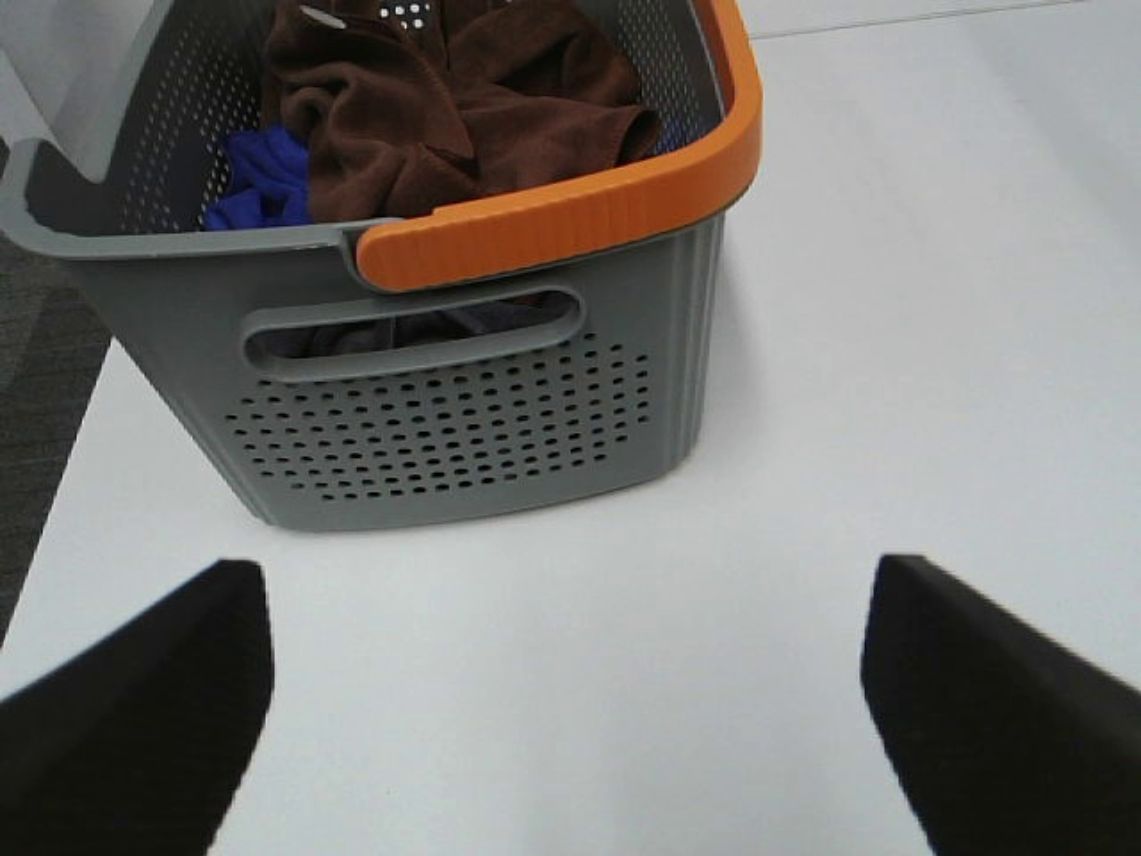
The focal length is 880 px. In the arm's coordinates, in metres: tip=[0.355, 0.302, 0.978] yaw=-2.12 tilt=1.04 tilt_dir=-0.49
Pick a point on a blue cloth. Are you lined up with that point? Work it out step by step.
Blue cloth: pixel (259, 179)
Where the gripper would land if lowered straight down: below the picture
Offset right in the picture: about -0.180 m
Offset up in the picture: about 0.334 m
Picture right, in the arm's axes = (cos(yaw), sin(yaw)) = (cos(-2.12), sin(-2.12)) = (-0.522, -0.853)
Picture up, in the arm's axes = (-sin(yaw), cos(yaw)) = (0.853, -0.522)
Move = offset right * picture right + offset up * picture up = -0.180 * (-0.522, -0.853) + 0.334 * (0.853, -0.522) = (0.379, -0.021) m
Target = tip + move = (0.355, 0.302) + (0.379, -0.021) = (0.734, 0.281) m
Length of the move = sqrt(0.379^2 + (-0.021)^2) = 0.380 m
Lined up (within 0.02 m)? 0.380 >= 0.02, so no
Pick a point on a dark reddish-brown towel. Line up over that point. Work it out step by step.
Dark reddish-brown towel: pixel (473, 98)
Where the gripper would land if lowered straight down: below the picture
Offset right in the picture: about -0.069 m
Offset up in the picture: about 0.400 m
Picture right, in the arm's axes = (cos(yaw), sin(yaw)) = (cos(-2.12), sin(-2.12)) = (-0.522, -0.853)
Picture up, in the arm's axes = (-sin(yaw), cos(yaw)) = (0.853, -0.522)
Move = offset right * picture right + offset up * picture up = -0.069 * (-0.522, -0.853) + 0.400 * (0.853, -0.522) = (0.377, -0.150) m
Target = tip + move = (0.355, 0.302) + (0.377, -0.150) = (0.732, 0.152) m
Length of the move = sqrt(0.377^2 + (-0.150)^2) = 0.406 m
Lined up before moving (within 0.02 m)? 0.406 >= 0.02, so no
